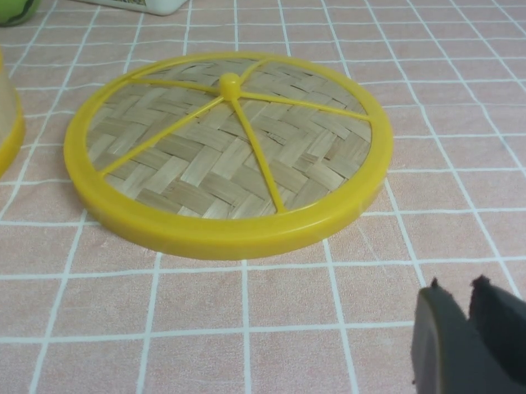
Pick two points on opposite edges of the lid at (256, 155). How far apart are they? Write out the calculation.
Real size ≈ 21.0 cm
Opposite edges: (65, 155), (389, 155)
Size in pixels = 389 − 65 = 324 px
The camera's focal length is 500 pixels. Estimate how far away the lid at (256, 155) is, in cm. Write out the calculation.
Depth = focal length × real size / size in pixels = 500 × 21.0 / 324 = 32.4 cm
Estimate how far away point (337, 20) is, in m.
0.537
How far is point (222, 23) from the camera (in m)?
0.534
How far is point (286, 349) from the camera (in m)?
0.249
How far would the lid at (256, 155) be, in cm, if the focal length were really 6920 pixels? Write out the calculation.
Depth = focal length × real size / size in pixels = 6920 × 21.0 / 324 = 448.5 cm
